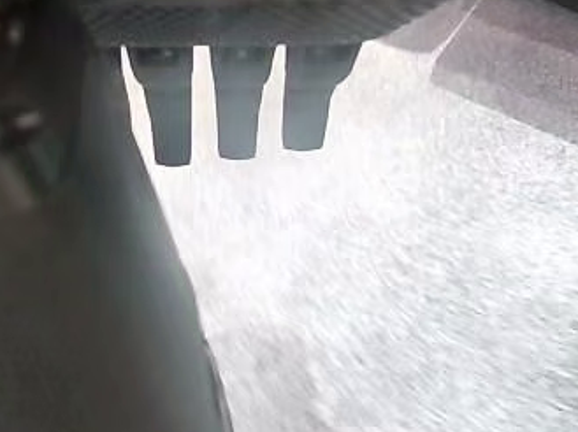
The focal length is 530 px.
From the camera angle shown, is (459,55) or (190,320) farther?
(459,55)

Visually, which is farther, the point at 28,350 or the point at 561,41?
the point at 561,41

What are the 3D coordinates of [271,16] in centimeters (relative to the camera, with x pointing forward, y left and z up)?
(6.8, 0.2, 2.6)

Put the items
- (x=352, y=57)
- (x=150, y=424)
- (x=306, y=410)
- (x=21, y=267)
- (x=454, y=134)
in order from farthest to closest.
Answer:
(x=454, y=134) > (x=306, y=410) > (x=352, y=57) > (x=150, y=424) > (x=21, y=267)

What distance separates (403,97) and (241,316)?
34.5cm

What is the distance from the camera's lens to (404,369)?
0.561 meters

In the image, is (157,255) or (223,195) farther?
(223,195)

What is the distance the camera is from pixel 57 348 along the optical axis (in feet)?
0.195

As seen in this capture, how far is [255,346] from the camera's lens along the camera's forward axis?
0.570m

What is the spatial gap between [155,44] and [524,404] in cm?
56.4

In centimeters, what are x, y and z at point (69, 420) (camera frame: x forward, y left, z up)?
(6.6, 2.9, -2.7)

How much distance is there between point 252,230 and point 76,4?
1.880 ft

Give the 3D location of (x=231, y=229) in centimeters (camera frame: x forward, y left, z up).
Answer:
(62.8, 7.0, -1.6)

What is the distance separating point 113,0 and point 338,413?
0.536m

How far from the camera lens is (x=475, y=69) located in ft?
2.344

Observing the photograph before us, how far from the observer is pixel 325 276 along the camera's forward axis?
23.67 inches

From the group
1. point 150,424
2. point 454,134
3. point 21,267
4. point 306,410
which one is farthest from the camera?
point 454,134

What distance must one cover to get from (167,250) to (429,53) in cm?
72.1

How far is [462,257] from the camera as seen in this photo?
1.997 feet

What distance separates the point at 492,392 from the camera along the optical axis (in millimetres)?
554

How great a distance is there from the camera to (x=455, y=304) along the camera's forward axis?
0.588m

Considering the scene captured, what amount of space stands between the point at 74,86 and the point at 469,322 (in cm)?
57.7

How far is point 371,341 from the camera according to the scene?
22.48 inches
